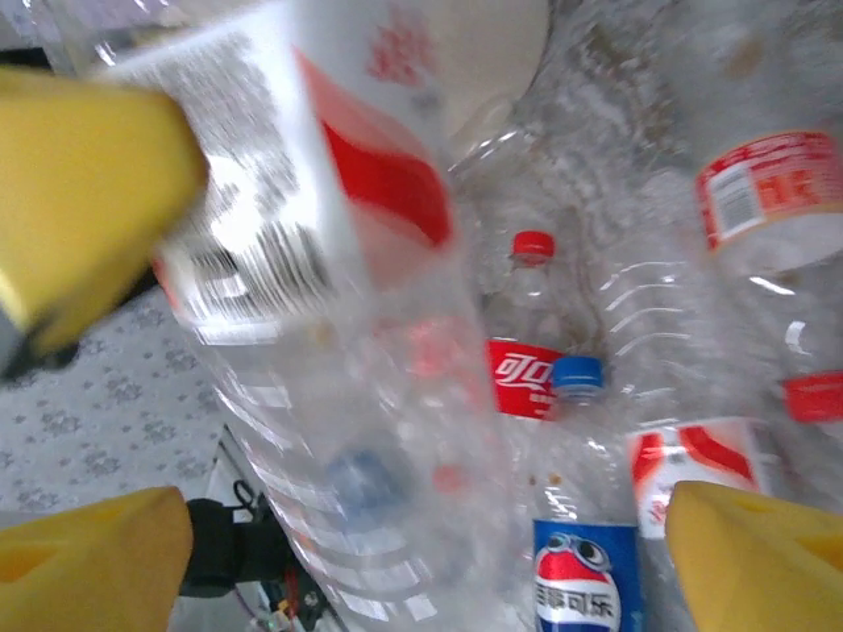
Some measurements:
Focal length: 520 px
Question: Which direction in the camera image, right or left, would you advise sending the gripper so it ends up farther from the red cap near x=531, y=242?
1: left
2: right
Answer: 1

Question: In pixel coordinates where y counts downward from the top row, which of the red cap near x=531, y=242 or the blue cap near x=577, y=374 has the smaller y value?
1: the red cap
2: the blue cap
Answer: 1

